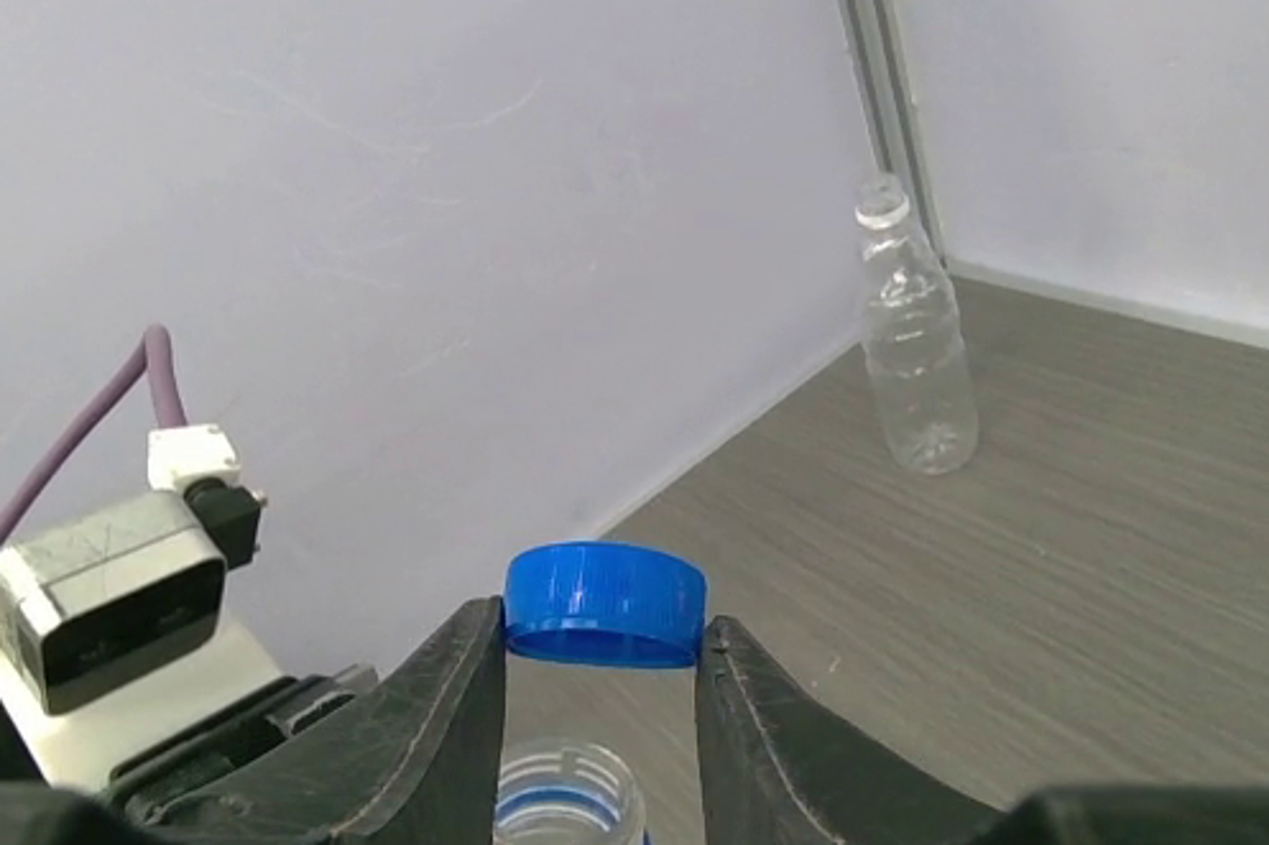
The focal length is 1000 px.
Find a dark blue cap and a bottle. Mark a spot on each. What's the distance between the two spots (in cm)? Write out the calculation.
Dark blue cap: at (588, 603), depth ≈ 13.5 cm
Bottle: at (910, 310), depth ≈ 61.1 cm
Offset across the image ≈ 22.9 cm
Depth offset = 61.1 - 13.5 = 47.6 cm
Straight-line distance = √(offset across the image² + depth offset²) = √(22.9² + 47.6²) = 52.8 cm
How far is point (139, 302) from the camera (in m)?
0.624
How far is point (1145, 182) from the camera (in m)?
0.709
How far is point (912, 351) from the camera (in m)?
0.629
